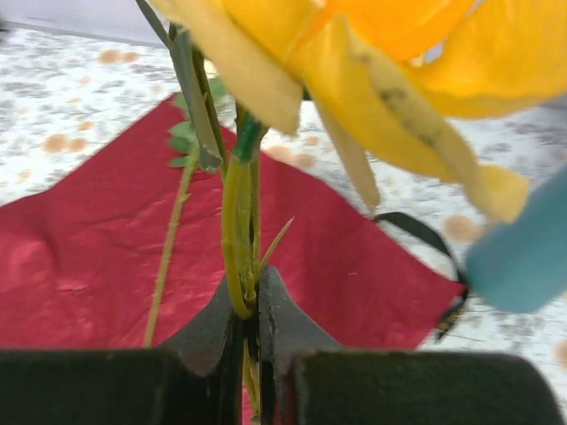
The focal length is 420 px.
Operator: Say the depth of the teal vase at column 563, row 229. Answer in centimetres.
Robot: 34.9 cm
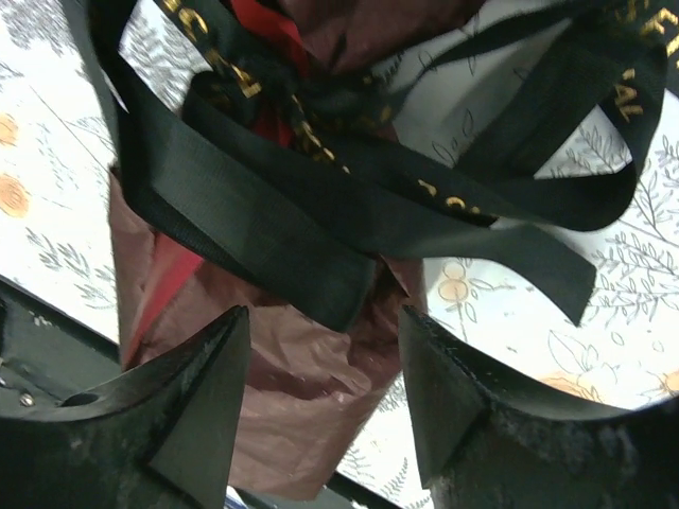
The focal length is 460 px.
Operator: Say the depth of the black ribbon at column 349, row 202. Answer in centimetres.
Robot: 12.7 cm
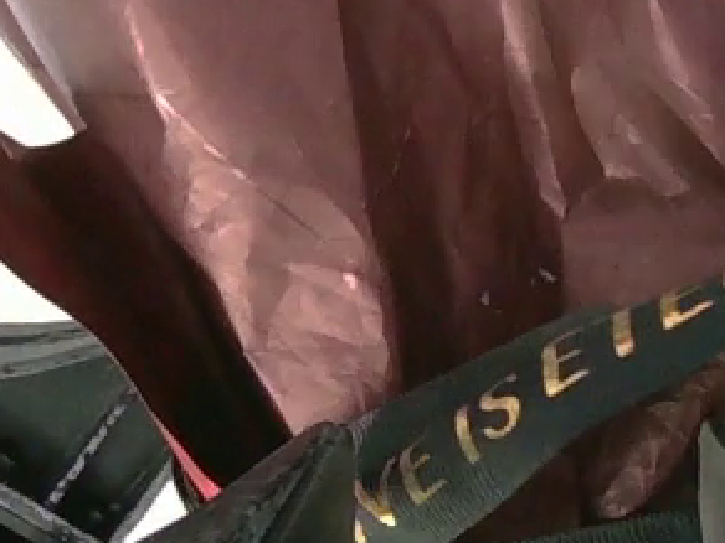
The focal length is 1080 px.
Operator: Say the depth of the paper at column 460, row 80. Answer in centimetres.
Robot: 15.6 cm
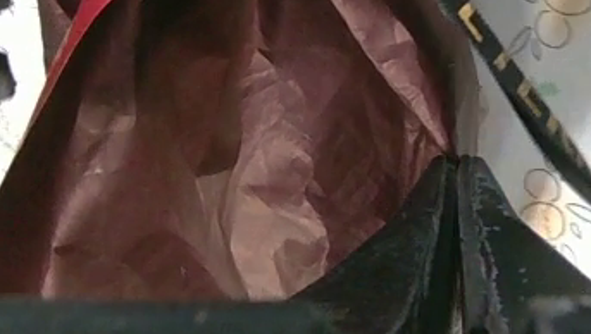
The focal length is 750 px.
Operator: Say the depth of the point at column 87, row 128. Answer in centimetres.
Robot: 17.7 cm
